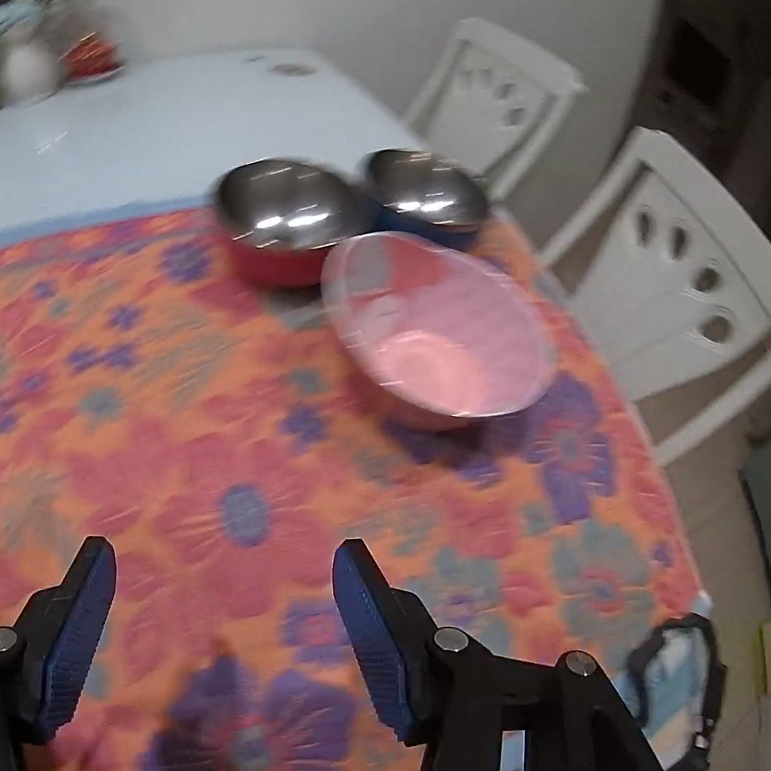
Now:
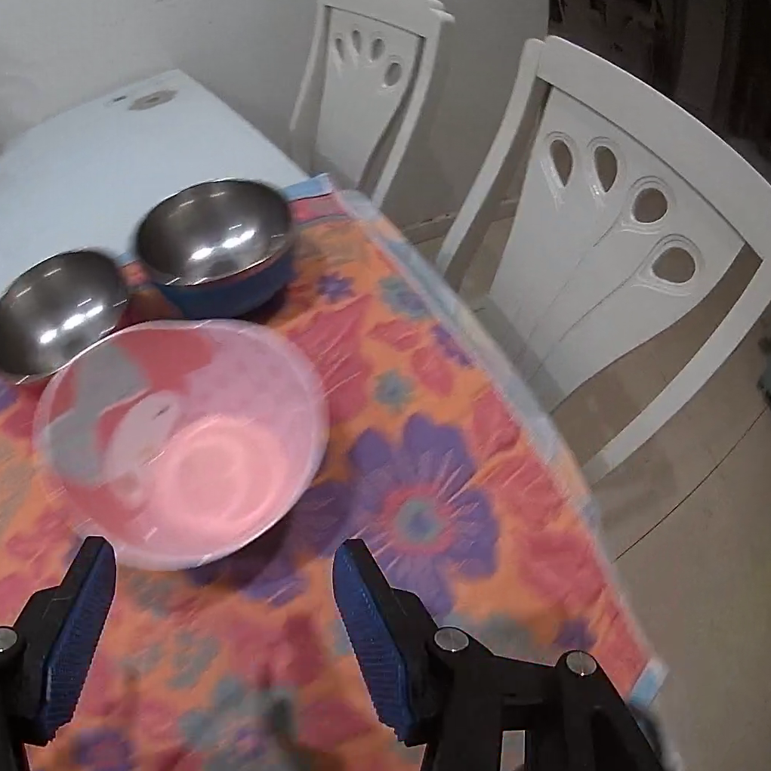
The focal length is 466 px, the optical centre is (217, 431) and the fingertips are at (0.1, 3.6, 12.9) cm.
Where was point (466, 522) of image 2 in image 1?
[596, 457]
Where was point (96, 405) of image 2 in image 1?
[358, 285]
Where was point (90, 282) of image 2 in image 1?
[317, 192]
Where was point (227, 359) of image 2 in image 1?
[453, 286]
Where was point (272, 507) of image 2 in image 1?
[478, 409]
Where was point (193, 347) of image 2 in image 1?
[429, 267]
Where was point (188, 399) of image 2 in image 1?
[410, 310]
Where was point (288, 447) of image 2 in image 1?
[489, 367]
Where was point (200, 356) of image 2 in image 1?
[431, 276]
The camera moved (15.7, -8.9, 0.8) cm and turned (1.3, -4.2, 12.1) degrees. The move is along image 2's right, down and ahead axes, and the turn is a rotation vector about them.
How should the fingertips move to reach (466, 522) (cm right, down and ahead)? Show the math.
In image 1: (596, 457)
Lens distortion: too large to triangulate
Depth ≈ 22.9 cm
Right of the camera ≈ 13.8 cm
Down from the camera ≈ 5.1 cm
From the fingertips = (right, down, depth) - fingertips = (13.8, 5.1, 22.9) - (0.1, 3.6, 12.9) = (13.7, 1.5, 10.0) cm
Between the fingers? no
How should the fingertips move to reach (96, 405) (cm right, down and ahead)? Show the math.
In image 1: (358, 285)
Lens distortion: small
Corrected for the turn = (358, 285) rotated by (-1.3, 4.2, -12.1) degrees = (361, 263)
Parallax in x = 361 - 96 = 265 px
Pixels from centre = 361 - 217 = 144 px
Depth = (focal length * move right - pixels from centre * move ahead) / parallax = (466 * 15.7 - 144 * 0.8) / 265 = (7316.2 - 115.2) / 265 = 7201 / 265 = 27.2 cm
Right of the camera ≈ -7.3 cm
Down from the camera ≈ -1.5 cm
From the fingertips = (right, down, depth) - fingertips = (-7.3, -1.5, 27.2) - (0.1, 3.6, 12.9) = (-7.4, -5.1, 14.3) cm
Between the fingers? no
